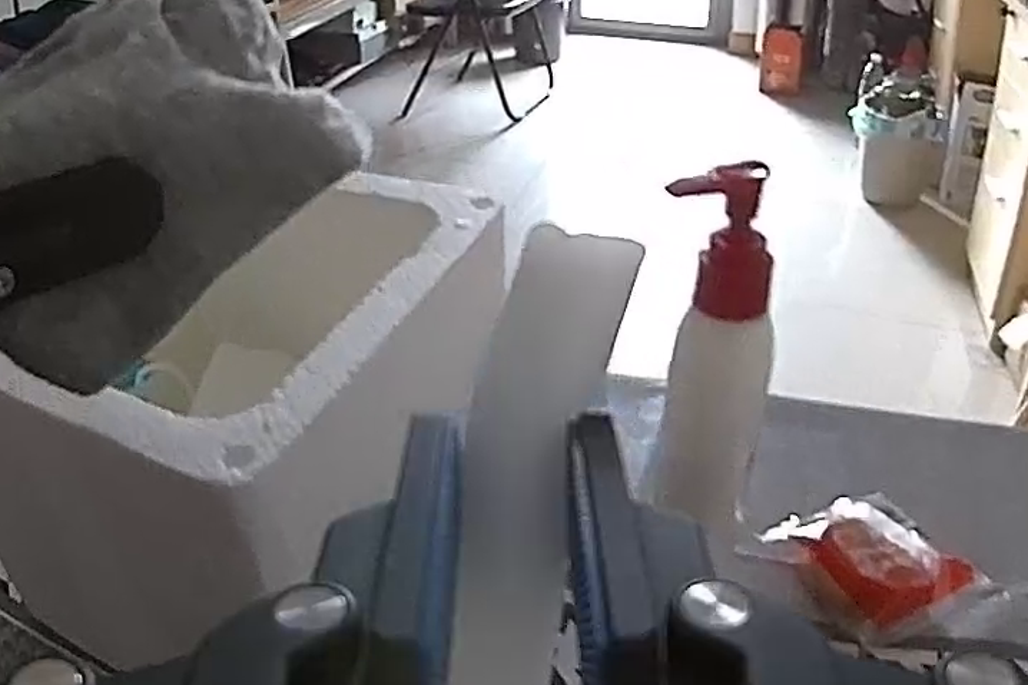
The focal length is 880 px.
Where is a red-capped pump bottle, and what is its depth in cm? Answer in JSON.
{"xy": [719, 357], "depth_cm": 28.7}
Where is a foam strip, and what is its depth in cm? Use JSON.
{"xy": [533, 500], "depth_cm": 11.8}
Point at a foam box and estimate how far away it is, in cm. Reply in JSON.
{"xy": [254, 469], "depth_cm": 20.3}
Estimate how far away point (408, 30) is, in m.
3.45
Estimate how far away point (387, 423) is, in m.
0.27
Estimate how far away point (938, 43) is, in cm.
247.9
